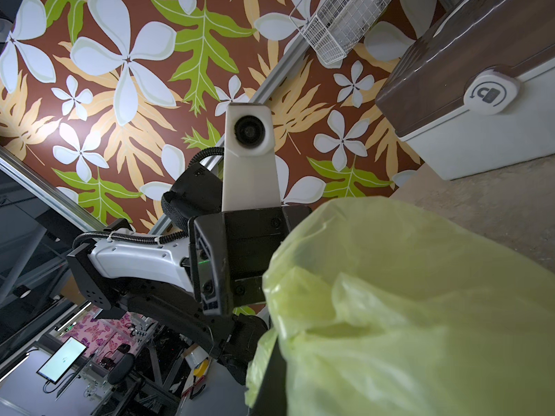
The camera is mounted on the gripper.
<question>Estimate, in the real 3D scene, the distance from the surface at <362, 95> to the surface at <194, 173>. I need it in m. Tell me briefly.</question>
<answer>Around 0.51 m.</answer>
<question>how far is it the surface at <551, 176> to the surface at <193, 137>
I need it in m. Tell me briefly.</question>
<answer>That's roughly 0.70 m.</answer>
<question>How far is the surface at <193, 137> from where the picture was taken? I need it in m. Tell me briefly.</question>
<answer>Somewhere near 0.64 m.</answer>
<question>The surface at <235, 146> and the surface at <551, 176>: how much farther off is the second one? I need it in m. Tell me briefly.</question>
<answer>That's about 0.12 m.</answer>
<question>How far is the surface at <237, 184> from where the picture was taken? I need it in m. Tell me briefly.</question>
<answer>Somewhere near 0.18 m.</answer>
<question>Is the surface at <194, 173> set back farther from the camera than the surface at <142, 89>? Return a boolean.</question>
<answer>false</answer>
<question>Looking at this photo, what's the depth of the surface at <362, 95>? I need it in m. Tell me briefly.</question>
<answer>Close to 0.58 m.</answer>
